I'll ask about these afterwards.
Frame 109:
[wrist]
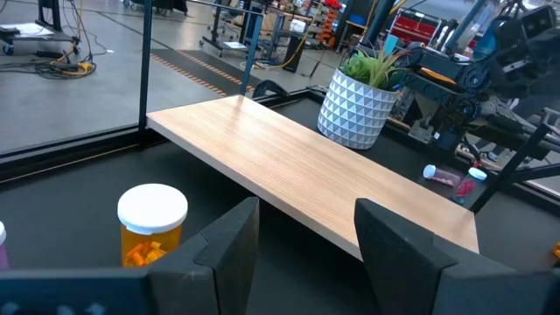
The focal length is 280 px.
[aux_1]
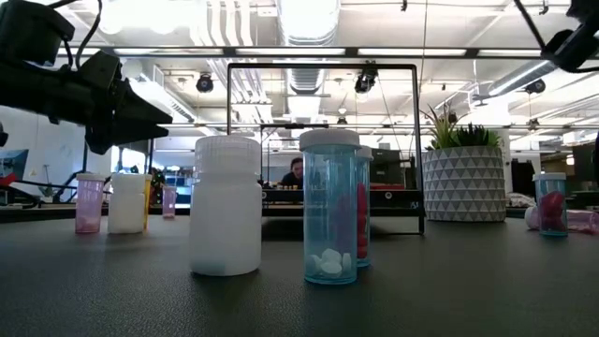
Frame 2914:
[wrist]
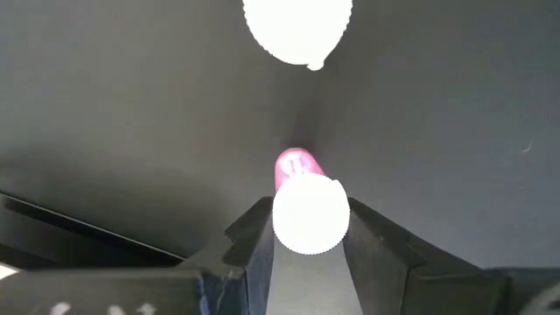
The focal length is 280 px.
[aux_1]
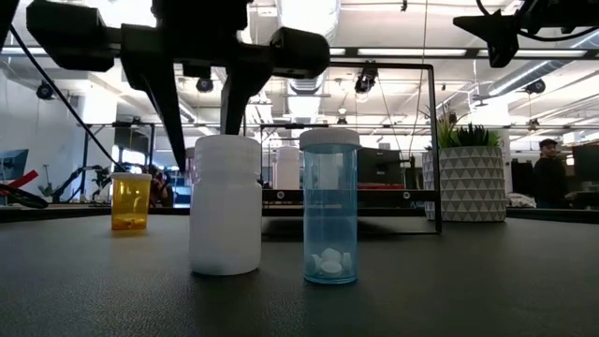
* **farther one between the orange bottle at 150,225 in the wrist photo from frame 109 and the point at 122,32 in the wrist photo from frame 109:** the point at 122,32 in the wrist photo from frame 109
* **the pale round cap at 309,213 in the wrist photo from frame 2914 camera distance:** 0.09 m
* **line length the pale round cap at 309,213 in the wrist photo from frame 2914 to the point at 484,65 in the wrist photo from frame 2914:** 0.12 m
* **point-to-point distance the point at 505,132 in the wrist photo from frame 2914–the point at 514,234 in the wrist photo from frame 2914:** 0.07 m
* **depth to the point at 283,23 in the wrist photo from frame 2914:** 0.09 m
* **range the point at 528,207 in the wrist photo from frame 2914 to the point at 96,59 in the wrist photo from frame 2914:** 0.26 m
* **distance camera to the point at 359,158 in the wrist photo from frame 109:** 0.41 m
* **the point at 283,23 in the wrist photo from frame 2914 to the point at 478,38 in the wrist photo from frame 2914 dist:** 0.11 m
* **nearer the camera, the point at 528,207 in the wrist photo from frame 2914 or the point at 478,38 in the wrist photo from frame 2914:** the point at 478,38 in the wrist photo from frame 2914
